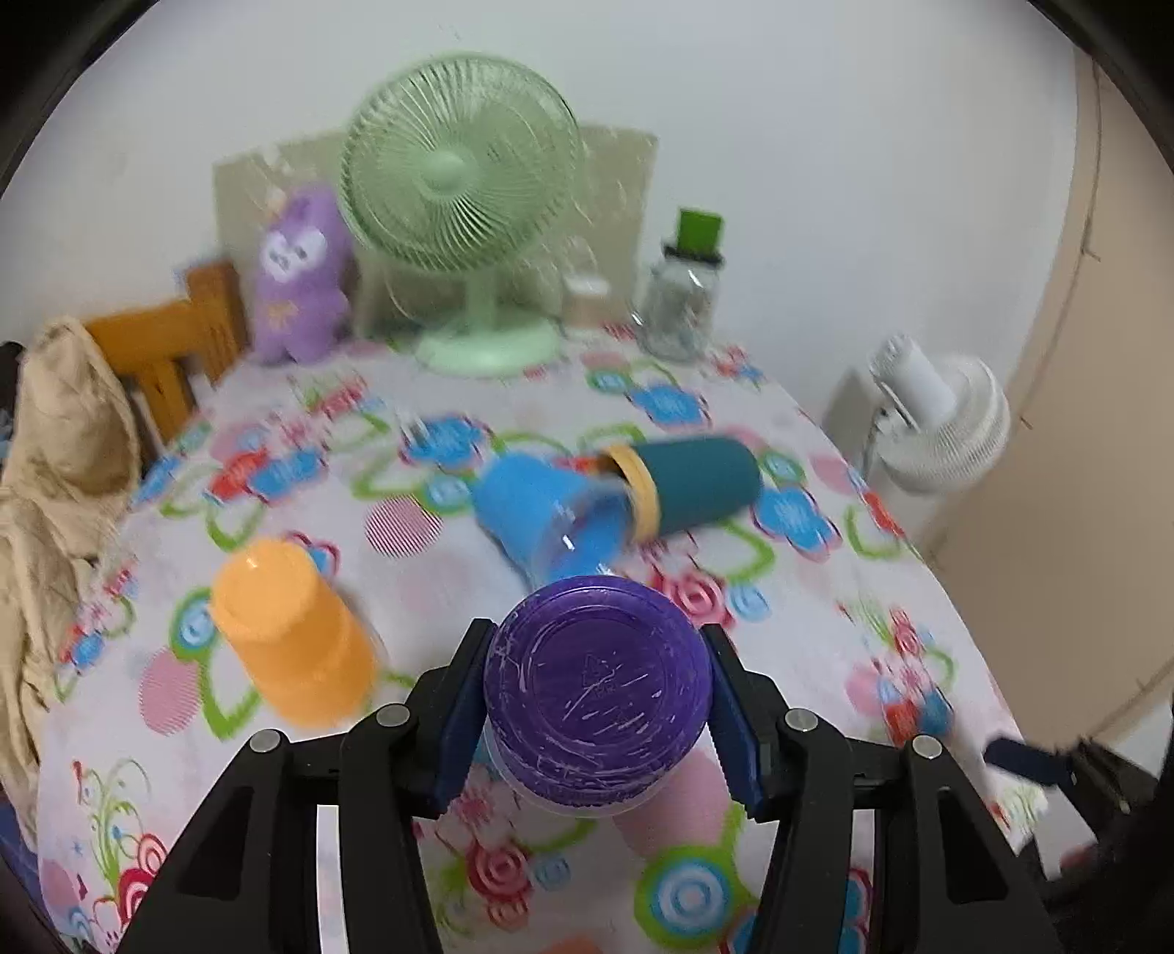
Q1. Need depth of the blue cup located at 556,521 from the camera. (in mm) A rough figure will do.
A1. 212

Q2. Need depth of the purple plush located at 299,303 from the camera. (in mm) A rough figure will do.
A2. 396

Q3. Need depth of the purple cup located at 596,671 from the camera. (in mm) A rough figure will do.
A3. 96

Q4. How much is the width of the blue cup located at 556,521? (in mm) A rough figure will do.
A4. 62

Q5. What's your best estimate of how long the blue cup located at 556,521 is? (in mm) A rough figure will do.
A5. 93

